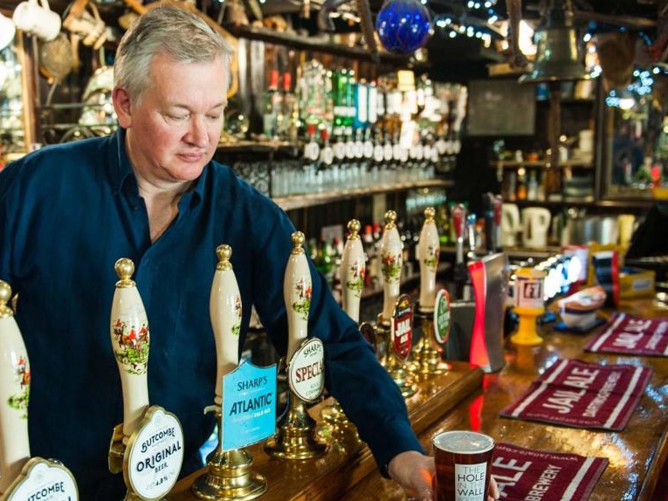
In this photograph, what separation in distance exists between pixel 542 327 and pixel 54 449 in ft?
6.76

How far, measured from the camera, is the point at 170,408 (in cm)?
173

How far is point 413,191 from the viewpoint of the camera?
701 cm

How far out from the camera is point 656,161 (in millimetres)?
7279

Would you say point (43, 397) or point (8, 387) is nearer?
point (8, 387)

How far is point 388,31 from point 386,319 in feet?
4.38

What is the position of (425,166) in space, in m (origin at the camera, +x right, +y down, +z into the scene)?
(0.77, -0.71, 7.15)

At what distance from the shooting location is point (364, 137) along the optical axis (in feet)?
19.2

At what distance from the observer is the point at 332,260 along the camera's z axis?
5.52m

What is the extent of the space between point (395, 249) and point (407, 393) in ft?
1.19

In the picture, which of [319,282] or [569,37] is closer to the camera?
[319,282]

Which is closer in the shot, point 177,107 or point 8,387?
point 8,387

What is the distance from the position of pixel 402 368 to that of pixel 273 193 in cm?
282

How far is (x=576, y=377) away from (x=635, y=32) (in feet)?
9.66

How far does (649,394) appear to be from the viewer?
2364mm

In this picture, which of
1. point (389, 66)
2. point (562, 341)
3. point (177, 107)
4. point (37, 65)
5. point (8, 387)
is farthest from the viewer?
point (389, 66)

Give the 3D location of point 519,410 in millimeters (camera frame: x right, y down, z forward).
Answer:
(481, 415, 2173)

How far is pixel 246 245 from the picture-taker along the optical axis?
178cm

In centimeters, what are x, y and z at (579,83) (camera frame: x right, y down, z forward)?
(210, -143, 733)

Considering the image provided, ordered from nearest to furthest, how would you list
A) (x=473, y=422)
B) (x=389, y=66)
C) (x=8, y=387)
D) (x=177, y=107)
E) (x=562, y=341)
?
(x=8, y=387) → (x=177, y=107) → (x=473, y=422) → (x=562, y=341) → (x=389, y=66)

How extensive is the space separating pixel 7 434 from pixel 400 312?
114cm

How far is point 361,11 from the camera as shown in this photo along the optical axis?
3.00 meters

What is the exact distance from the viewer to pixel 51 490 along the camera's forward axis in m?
1.04
